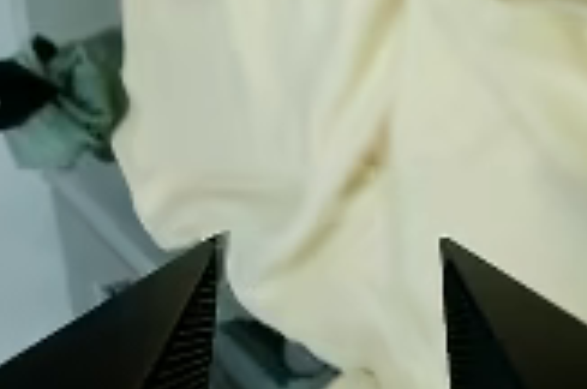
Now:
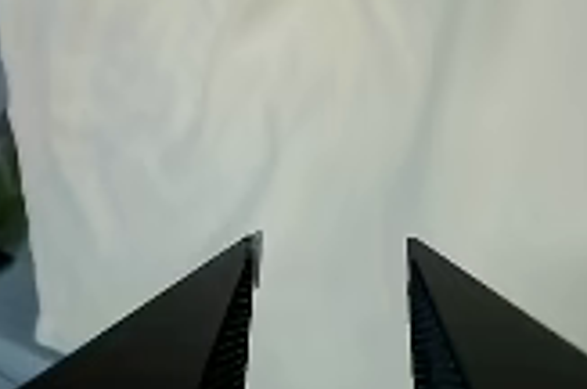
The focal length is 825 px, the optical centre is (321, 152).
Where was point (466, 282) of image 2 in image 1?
on the gripper
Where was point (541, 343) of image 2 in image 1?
on the gripper
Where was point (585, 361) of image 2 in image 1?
on the gripper
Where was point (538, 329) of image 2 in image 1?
on the gripper
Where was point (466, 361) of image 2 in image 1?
on the gripper
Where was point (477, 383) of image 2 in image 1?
on the gripper
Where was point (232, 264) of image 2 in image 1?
on the gripper
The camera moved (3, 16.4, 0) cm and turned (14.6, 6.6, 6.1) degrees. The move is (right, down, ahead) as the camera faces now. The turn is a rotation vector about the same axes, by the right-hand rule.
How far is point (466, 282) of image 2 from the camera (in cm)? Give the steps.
Match in image 1: it moves with the camera, so can't triangulate
Estimated depth: about 14.1 cm
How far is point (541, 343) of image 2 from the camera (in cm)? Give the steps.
Match in image 1: it moves with the camera, so can't triangulate
Estimated depth: about 11.6 cm
